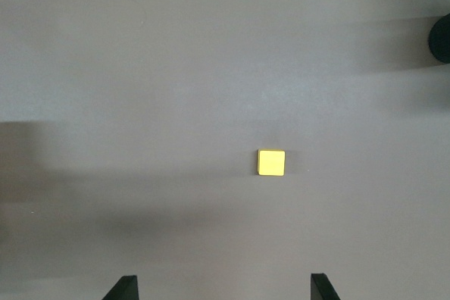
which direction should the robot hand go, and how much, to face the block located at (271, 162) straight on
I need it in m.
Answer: right by 0.070 m / up by 0.031 m
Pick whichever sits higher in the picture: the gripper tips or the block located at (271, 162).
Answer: the block located at (271, 162)
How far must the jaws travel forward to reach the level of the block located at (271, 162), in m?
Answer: 0.432 m
